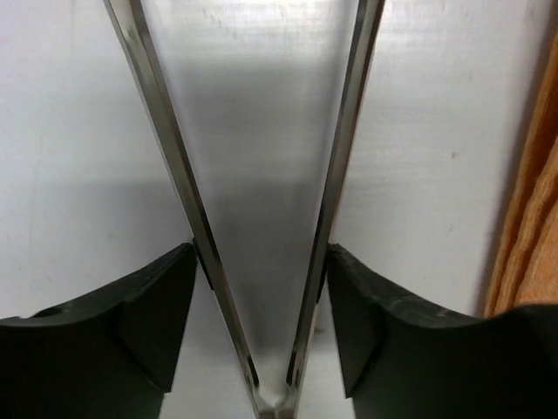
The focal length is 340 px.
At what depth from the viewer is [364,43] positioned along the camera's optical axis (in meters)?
0.12

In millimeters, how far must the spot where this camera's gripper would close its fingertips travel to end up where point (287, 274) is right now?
17

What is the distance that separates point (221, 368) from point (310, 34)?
0.16 meters

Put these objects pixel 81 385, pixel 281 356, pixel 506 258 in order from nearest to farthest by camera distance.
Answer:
1. pixel 81 385
2. pixel 506 258
3. pixel 281 356

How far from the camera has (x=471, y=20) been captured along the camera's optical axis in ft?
0.38

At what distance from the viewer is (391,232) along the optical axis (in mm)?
147

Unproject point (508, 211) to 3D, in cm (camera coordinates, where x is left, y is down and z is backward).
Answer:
(-9.6, 0.0, -13.7)

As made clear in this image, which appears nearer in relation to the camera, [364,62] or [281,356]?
[364,62]

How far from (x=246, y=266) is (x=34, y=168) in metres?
0.09

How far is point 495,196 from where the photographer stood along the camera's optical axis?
5.51 inches

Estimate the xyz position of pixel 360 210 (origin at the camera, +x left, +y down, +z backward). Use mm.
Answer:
(-37, -1, -143)

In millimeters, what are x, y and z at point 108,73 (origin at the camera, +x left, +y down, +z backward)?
(58, -49, -119)

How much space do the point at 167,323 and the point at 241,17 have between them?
0.10 metres

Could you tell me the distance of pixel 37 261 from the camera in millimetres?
149

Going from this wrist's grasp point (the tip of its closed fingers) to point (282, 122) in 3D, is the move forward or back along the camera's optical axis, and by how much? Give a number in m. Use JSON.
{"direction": "back", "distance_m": 0.022}

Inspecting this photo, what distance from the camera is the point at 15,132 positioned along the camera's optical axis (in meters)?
0.13

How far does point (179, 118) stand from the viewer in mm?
126

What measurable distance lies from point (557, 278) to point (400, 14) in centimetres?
12.4

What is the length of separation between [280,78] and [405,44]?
0.04 meters

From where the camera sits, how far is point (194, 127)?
0.418 feet

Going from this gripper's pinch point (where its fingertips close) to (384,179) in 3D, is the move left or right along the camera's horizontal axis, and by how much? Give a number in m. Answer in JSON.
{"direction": "right", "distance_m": 0.050}

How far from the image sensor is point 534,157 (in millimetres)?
124

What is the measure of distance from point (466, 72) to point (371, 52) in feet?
0.12

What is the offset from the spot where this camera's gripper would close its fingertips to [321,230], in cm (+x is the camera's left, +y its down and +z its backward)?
(-2.6, -0.9, 0.4)

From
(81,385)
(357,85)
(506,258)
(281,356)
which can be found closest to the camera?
(81,385)

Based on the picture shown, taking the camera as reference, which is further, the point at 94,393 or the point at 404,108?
the point at 404,108

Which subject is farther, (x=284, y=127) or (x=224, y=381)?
(x=224, y=381)
